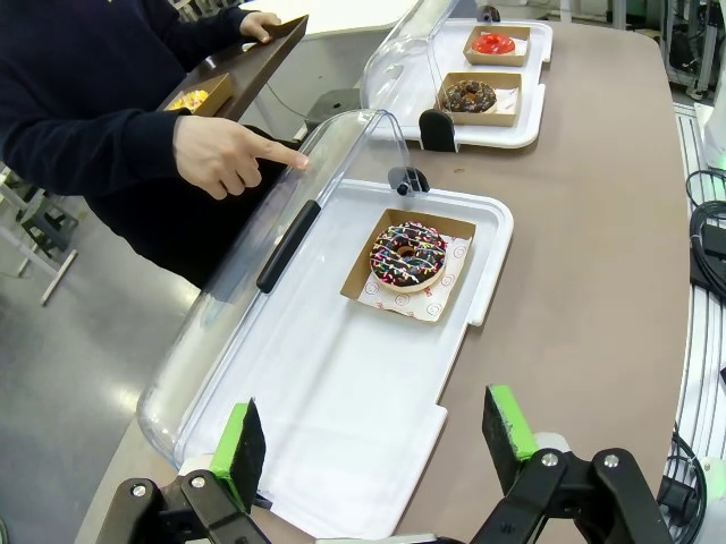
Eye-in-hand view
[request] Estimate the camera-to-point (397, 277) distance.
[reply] Close to 48.6 cm.
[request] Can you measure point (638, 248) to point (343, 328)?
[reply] About 39.7 cm, straight-line.
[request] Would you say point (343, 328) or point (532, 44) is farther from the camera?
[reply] point (532, 44)
